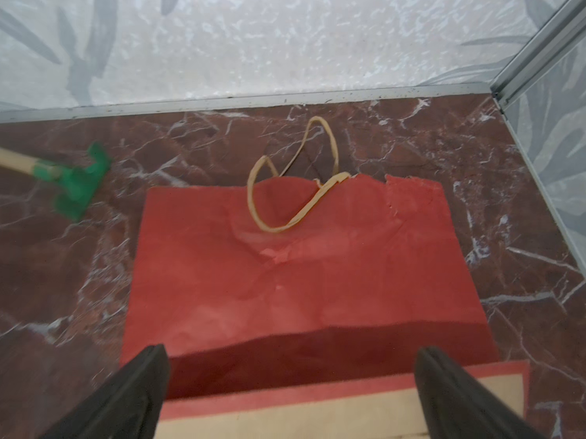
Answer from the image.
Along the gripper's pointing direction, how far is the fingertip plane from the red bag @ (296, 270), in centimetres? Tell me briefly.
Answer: About 13.5 cm, forward only.
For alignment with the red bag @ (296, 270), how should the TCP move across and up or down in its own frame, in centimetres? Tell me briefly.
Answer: Move 0.5 cm right and 7.5 cm down.
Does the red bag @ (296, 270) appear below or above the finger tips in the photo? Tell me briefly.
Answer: In the photo, the red bag @ (296, 270) is above the finger tips.
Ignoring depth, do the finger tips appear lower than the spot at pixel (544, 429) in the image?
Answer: No.
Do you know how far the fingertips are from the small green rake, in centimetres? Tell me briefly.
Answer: The gap is 30.0 cm.
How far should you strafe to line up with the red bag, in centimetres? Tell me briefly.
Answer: That's 0.5 cm right.
